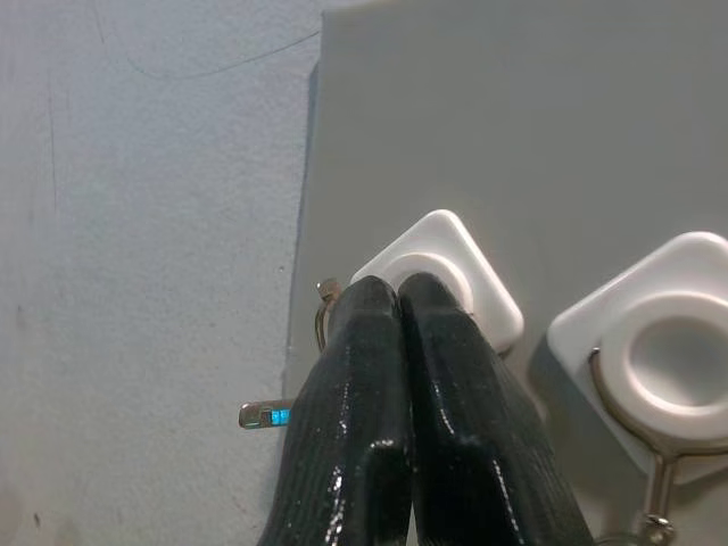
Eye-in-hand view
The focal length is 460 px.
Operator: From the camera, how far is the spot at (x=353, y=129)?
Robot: 0.154 m
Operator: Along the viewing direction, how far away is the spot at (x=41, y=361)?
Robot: 0.296 m
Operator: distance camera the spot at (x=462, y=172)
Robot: 0.127 m
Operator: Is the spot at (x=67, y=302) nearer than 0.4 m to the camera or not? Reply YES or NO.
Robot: YES
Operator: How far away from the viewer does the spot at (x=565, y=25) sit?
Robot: 0.112 m
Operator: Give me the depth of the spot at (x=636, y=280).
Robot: 0.097 m
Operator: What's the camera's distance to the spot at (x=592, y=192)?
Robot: 0.108 m
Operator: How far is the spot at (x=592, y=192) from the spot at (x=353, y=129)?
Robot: 0.079 m
